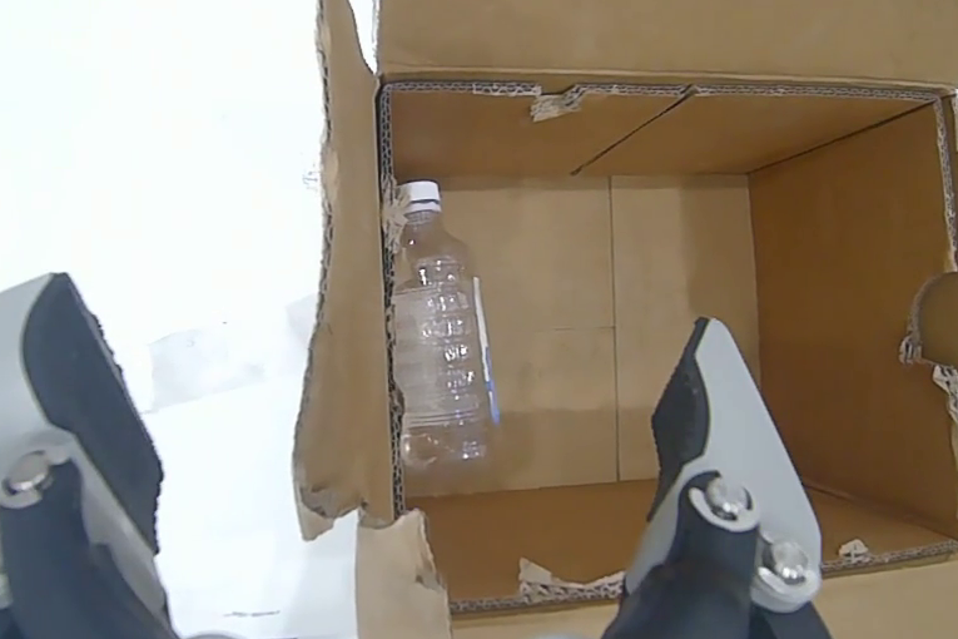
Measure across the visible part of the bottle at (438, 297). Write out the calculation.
Physical span: about 20.6 cm
Endpoints: (429, 182), (454, 488)
Apparent span = sqrt((454 - 429)^2 + (488 - 182)^2) = 307 px
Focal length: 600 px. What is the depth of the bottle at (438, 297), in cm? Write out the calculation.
Depth = focal length * physical span / apparent span = 600 * 20.6 / 307 = 40.3 cm
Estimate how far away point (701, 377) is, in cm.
10.6
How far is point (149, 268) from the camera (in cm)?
40.4
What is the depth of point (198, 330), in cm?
40.6
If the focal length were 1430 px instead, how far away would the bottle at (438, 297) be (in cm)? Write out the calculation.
Depth = focal length * physical span / apparent span = 1430 * 20.6 / 307 = 96.0 cm
